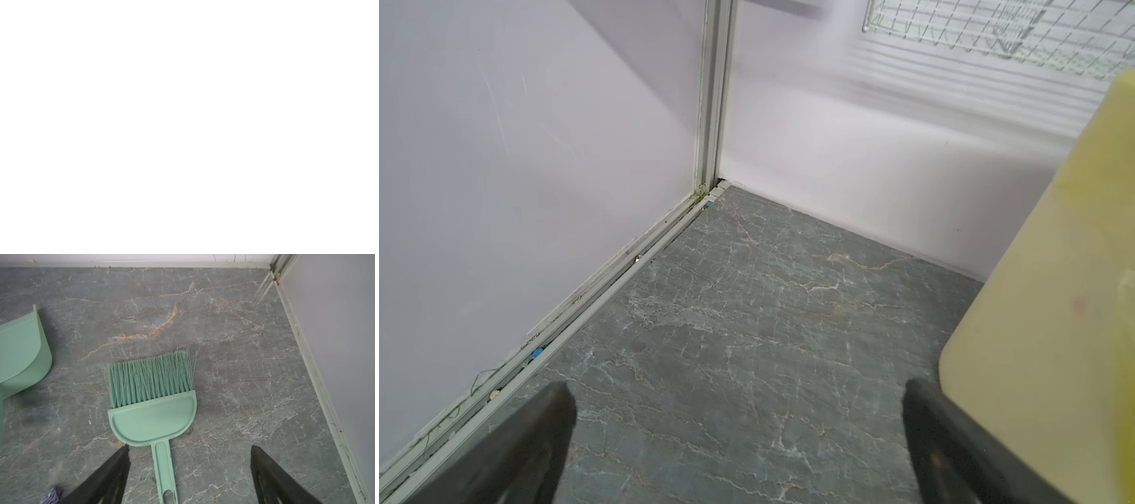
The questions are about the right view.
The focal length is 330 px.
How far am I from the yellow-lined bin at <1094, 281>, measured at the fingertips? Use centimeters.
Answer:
21.8 cm
